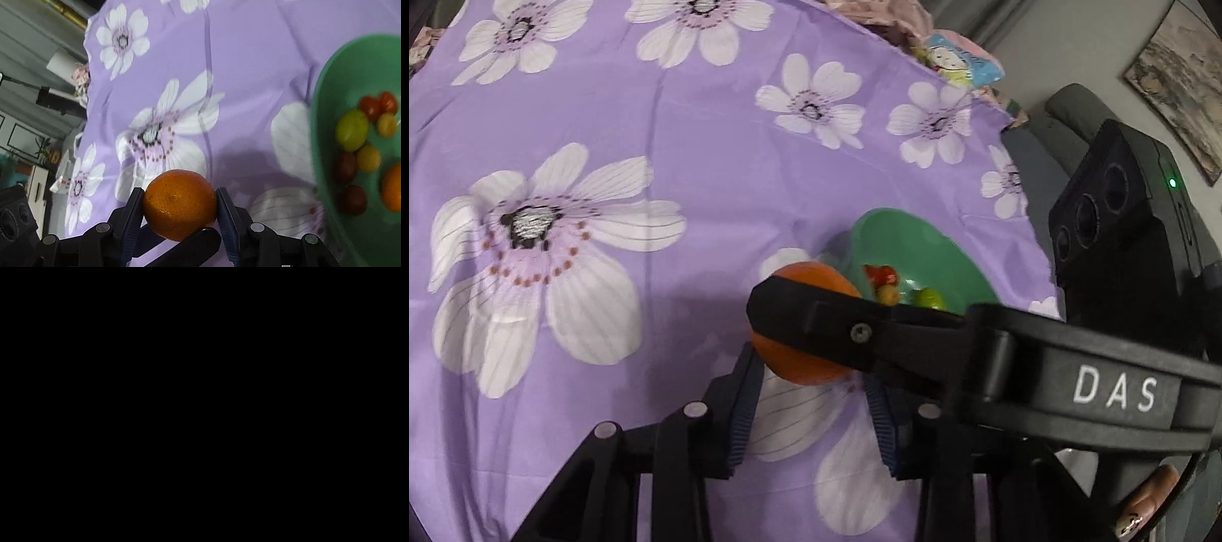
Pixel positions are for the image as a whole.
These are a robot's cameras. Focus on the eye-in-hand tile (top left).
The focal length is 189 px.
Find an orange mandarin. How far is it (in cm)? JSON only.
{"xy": [180, 204], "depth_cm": 9.8}
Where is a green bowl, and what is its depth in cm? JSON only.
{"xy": [335, 80], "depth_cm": 11.5}
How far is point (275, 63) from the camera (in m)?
0.218
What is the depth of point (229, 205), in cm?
9.5
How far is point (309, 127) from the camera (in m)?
0.144
